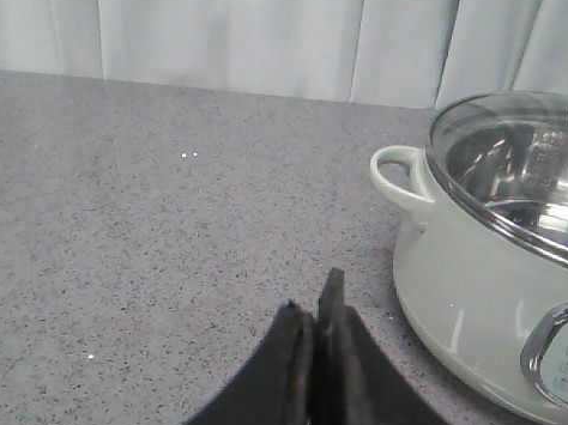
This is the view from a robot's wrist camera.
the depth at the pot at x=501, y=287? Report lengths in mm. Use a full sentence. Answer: The estimated depth of the pot at x=501, y=287 from the camera is 321 mm.
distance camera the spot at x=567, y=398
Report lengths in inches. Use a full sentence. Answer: In camera coordinates, the spot at x=567, y=398 has a depth of 12.4 in.
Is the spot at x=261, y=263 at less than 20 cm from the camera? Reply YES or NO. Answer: NO
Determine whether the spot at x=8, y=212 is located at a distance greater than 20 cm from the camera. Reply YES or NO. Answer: YES
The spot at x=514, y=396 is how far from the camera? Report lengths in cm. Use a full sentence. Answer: From the viewpoint of this photo, the spot at x=514, y=396 is 34.2 cm away.
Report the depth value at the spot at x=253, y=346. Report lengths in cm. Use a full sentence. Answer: The distance between the lens and the spot at x=253, y=346 is 41.1 cm.
